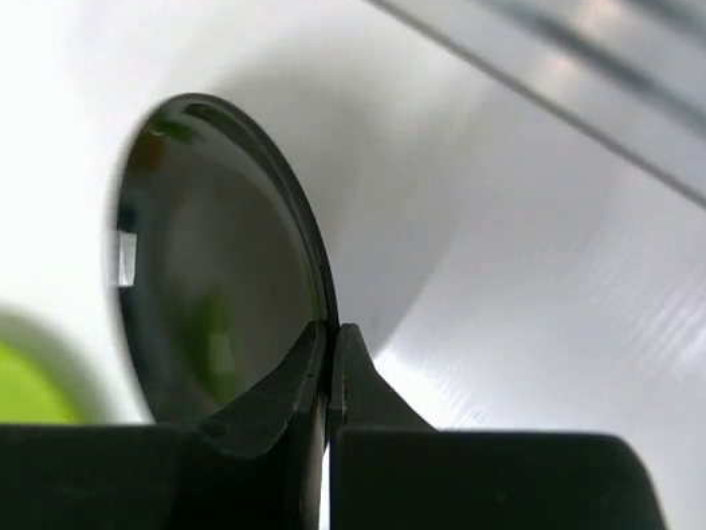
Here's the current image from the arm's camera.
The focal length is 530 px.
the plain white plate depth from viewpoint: Not visible
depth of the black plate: 20.0 cm
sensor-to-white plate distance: White plate not visible
